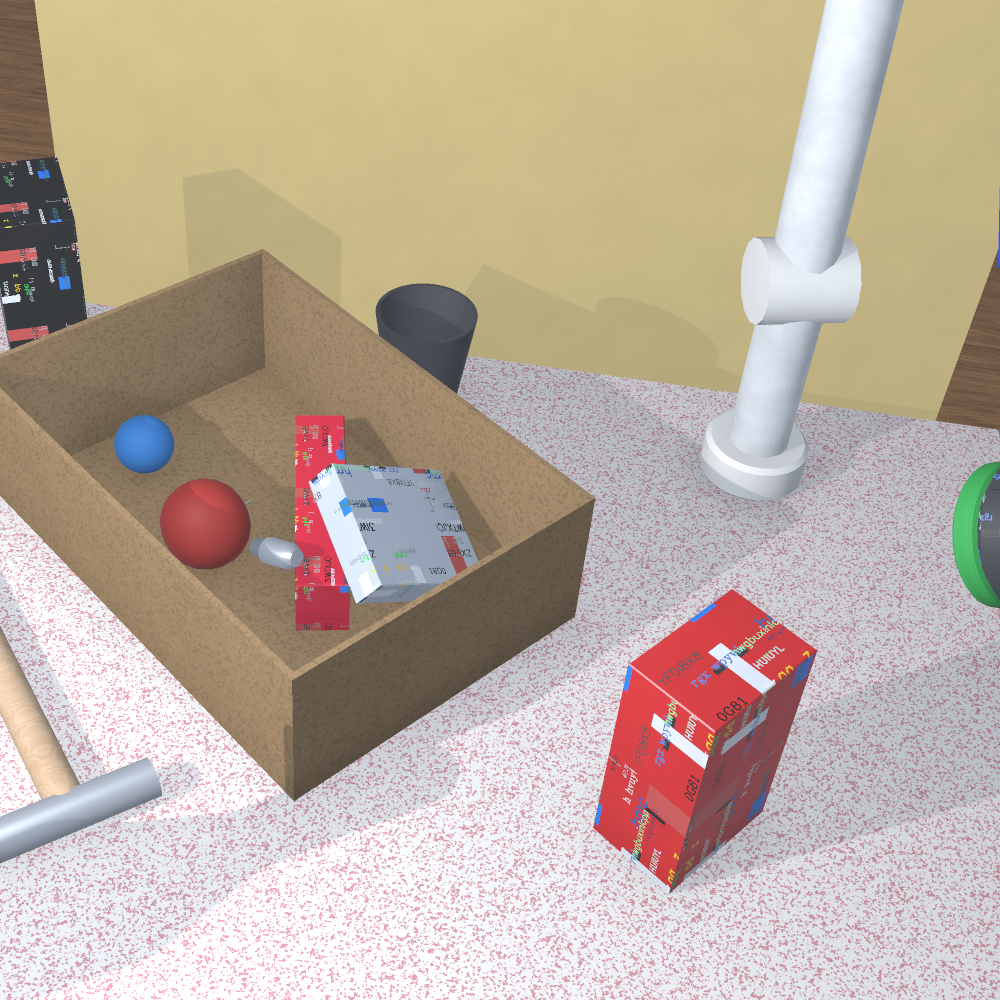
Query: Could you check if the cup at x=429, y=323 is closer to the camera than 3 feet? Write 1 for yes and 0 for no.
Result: 0
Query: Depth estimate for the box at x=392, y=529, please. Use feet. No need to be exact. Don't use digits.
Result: Three feet
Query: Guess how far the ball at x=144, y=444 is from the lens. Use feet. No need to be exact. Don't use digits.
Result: Four feet
